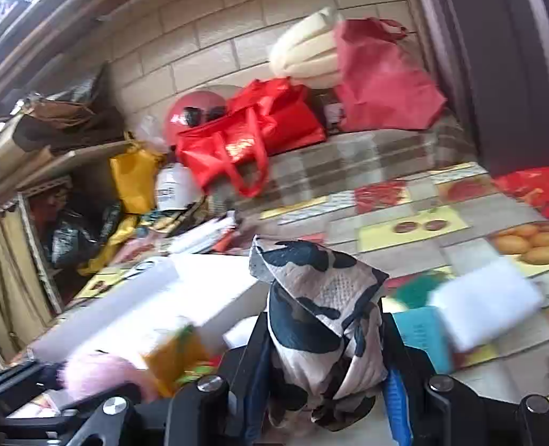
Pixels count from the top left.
Taking depth into account, what's the distance between pixel (282, 42) and pixel (214, 90)? Report lengths in inches. Number only.
12
Note to self: check how much farther pixel (179, 51) is from the camera than pixel (58, 97). Report lengths in inches. Number only.
9
does pixel (139, 65) sit further than 20 inches away from the lens
(yes/no)
yes
Which lies at a shorter distance from the camera: pixel (282, 42) or pixel (542, 390)?
pixel (542, 390)
Estimate how far from the lens pixel (214, 90) is. Report lengths in inches. Number only.
41
Pixel (545, 389) is how far from the camera? Report lengths in inches. Number only.
5
